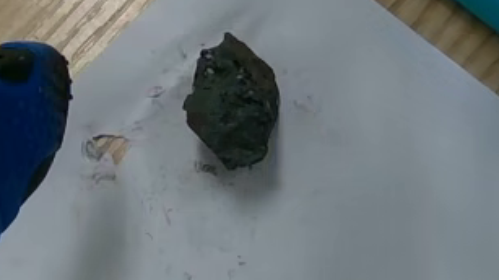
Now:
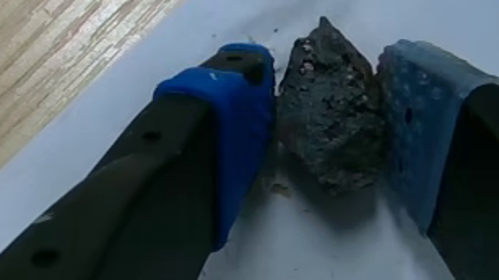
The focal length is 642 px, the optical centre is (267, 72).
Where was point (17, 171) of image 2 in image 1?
hidden
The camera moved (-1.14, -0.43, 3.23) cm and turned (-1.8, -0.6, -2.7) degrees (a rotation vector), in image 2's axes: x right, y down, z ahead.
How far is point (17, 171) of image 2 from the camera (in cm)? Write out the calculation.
In image 1: hidden, so can't triangulate
Depth by eye: about 11.2 cm
